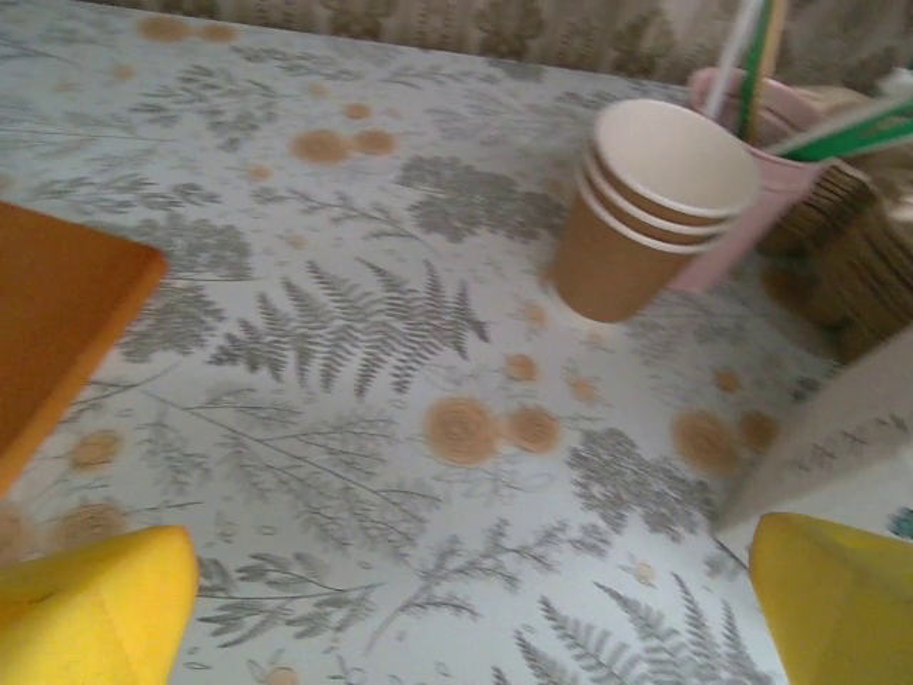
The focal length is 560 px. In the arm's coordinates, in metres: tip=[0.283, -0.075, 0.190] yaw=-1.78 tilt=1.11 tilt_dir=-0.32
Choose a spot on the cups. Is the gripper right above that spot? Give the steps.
Cups: at (649, 214)
Spot straight below the gripper: (383, 672)
Error right in the picture ≈ 0.104 m
Error up in the picture ≈ 0.180 m
Picture right, in the arm's axes = (cos(yaw), sin(yaw)) = (cos(-1.78), sin(-1.78)) = (-0.208, -0.978)
Picture up, in the arm's axes = (-sin(yaw), cos(yaw)) = (0.978, -0.208)
Move = error right × picture right + error up × picture up = 0.104 × (-0.208, -0.978) + 0.180 × (0.978, -0.208) = (0.154, -0.139) m
New position = tip + move = (0.283, -0.075) + (0.154, -0.139) = (0.437, -0.214) m
Distance to move = √(0.154² + (-0.139)²) = 0.207 m
Lined up (within 0.02 m)? 0.207 ≥ 0.02, so no
